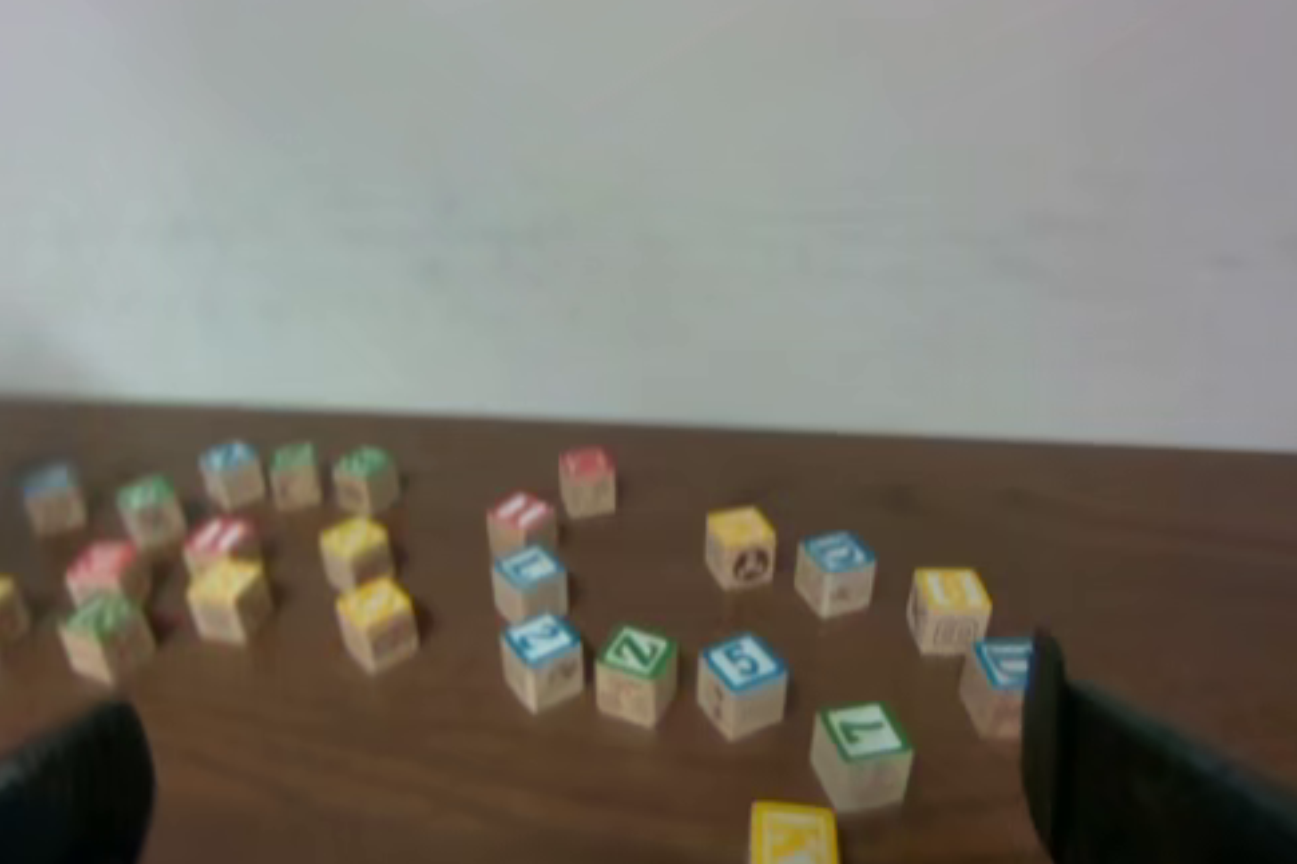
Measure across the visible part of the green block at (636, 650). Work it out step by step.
Real size ≈ 3.1 cm
Opposite edges: (608, 641), (671, 663)
Size in the image = √((671 − 608)² + (663 − 641)²) = 67 px
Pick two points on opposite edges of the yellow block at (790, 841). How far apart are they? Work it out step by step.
Real size ≈ 3.0 cm
Opposite edges: (752, 841), (835, 841)
Size in the image = 835 − 752 = 83 px
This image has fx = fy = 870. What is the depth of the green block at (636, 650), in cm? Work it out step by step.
Distance from the camera = focal length × real size / size in the image = 870 × 3.1 / 67 = 40.3 cm
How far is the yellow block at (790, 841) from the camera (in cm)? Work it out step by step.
Distance from the camera = focal length × real size / size in the image = 870 × 3.0 / 83 = 31.4 cm
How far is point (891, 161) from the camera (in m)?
0.527
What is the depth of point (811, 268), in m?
0.570
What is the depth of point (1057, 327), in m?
0.559
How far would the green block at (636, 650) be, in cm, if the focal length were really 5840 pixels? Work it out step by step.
Distance from the camera = focal length × real size / size in the image = 5840 × 3.1 / 67 = 270.2 cm
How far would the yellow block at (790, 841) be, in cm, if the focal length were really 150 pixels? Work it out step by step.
Distance from the camera = focal length × real size / size in the image = 150 × 3.0 / 83 = 5.4 cm
